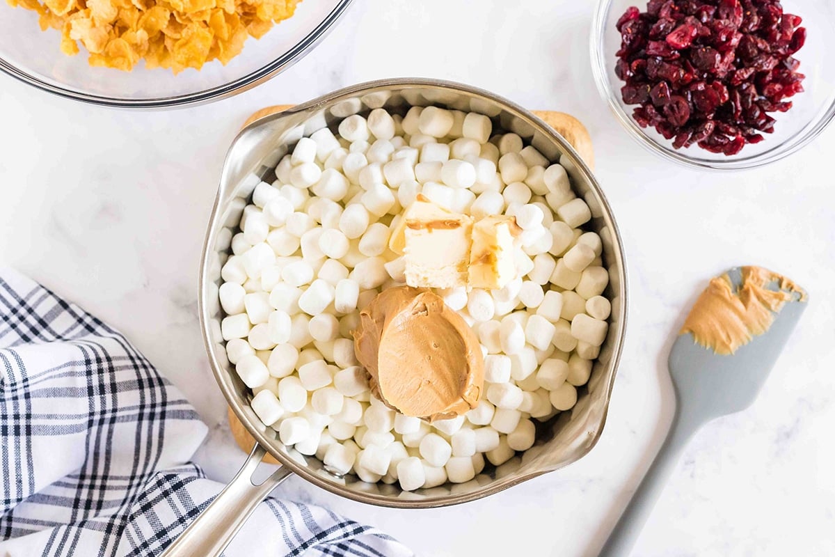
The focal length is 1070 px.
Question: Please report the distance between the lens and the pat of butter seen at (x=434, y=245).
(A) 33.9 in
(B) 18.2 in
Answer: B

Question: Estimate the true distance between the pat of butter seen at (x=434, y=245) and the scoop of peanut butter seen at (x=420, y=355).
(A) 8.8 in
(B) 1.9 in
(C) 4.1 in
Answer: B

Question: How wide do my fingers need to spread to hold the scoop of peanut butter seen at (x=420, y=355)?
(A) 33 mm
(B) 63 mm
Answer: B

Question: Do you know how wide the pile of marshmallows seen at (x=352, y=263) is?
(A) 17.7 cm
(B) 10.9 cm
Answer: A

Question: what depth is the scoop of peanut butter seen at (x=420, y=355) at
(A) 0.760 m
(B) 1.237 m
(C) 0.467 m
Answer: C

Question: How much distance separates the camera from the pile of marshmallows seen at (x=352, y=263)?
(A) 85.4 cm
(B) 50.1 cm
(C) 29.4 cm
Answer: B

